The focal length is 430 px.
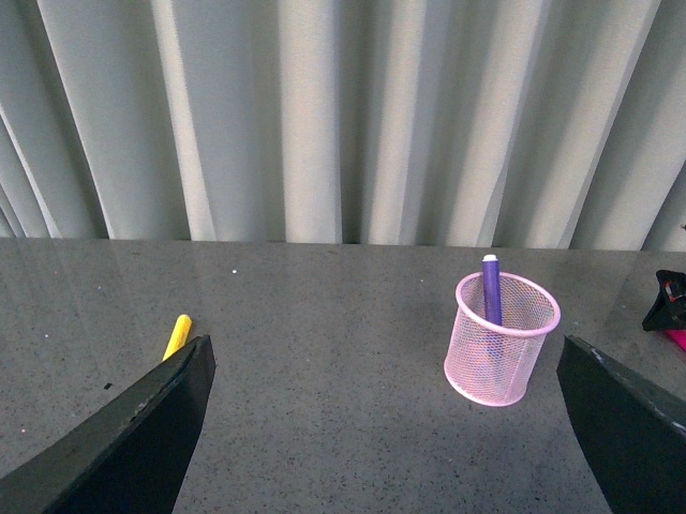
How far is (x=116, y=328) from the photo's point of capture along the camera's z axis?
0.478m

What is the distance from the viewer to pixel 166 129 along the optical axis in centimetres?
60.7

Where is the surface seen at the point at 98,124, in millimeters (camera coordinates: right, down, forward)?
(-317, -180, 549)

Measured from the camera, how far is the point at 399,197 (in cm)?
62.5

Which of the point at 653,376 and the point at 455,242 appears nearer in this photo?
the point at 653,376

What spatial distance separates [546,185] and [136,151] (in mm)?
595

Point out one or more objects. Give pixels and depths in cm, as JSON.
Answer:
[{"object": "pink cup", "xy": [504, 341], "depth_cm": 35.4}, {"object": "yellow marker", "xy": [177, 335], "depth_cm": 45.4}]

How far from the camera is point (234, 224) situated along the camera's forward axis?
0.652 metres

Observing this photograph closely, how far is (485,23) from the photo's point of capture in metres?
0.520

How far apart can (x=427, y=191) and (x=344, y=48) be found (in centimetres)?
23.4

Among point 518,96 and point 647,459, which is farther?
point 518,96

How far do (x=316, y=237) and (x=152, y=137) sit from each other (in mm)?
273

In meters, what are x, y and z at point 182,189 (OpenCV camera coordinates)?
(-0.250, -0.116, 0.665)

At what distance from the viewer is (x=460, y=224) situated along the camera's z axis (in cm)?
66.2

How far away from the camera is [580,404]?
9.2 centimetres

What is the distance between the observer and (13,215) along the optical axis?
63.2cm

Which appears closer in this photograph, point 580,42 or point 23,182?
point 580,42

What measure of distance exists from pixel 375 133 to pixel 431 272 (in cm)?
20.9
